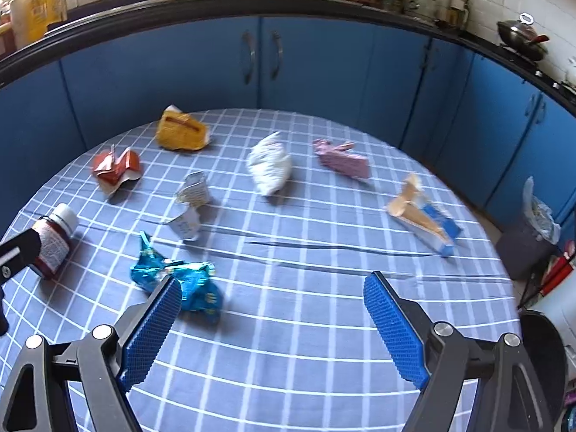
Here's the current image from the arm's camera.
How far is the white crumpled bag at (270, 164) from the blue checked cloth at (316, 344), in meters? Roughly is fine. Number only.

0.18

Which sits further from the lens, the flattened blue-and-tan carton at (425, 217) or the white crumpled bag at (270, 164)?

white crumpled bag

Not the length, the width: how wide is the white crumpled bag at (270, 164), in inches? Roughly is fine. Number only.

2

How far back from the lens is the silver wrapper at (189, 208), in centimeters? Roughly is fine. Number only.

22

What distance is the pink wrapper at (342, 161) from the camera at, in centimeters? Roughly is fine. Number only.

29

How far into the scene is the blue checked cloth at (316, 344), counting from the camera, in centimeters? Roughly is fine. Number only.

17

